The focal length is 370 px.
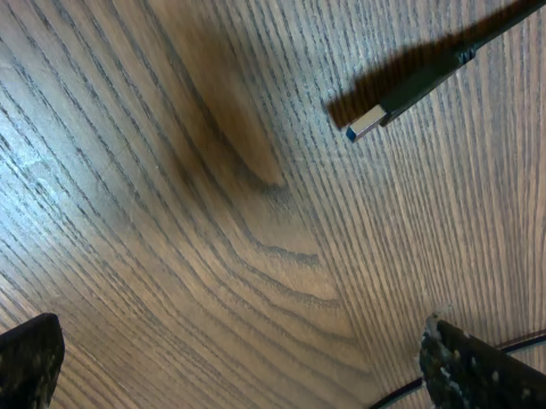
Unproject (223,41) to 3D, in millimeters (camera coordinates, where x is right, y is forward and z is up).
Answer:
(-16, 119, 53)

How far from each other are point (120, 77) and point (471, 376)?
0.126 metres

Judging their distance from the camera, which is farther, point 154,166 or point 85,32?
point 154,166

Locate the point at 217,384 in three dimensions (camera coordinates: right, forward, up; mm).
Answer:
(-30, 197, -98)

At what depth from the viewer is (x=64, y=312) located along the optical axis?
0.158 meters

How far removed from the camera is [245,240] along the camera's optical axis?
15.7 cm

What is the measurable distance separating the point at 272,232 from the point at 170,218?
4.3 cm

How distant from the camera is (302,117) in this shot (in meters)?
0.136

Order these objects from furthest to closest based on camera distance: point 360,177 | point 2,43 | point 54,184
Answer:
1. point 360,177
2. point 54,184
3. point 2,43

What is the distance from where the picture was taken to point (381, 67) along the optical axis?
0.133 meters

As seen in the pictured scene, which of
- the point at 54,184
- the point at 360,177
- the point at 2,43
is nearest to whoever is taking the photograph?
the point at 2,43

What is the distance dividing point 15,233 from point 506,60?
197mm

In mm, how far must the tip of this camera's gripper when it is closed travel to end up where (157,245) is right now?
71

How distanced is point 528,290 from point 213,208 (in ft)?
0.566

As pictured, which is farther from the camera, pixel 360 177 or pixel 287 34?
pixel 360 177

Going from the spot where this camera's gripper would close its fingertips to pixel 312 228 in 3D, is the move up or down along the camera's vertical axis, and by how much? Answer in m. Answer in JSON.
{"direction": "up", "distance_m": 0.024}

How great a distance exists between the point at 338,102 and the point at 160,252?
0.092 m

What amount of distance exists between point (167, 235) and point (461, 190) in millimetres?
126

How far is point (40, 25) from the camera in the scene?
0.351ft

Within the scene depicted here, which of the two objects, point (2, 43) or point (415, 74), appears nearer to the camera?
point (2, 43)

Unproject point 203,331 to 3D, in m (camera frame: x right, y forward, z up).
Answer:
(-0.034, 0.177, -0.062)

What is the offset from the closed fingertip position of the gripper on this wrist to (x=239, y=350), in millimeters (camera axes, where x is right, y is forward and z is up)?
(-9, 93, -41)

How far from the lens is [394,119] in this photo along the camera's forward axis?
0.141 m

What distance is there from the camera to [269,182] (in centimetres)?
14.6

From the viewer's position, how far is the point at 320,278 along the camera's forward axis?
6.85 inches

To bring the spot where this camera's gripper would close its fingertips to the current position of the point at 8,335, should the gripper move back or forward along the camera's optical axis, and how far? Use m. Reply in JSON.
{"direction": "back", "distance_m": 0.023}

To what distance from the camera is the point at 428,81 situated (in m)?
0.131
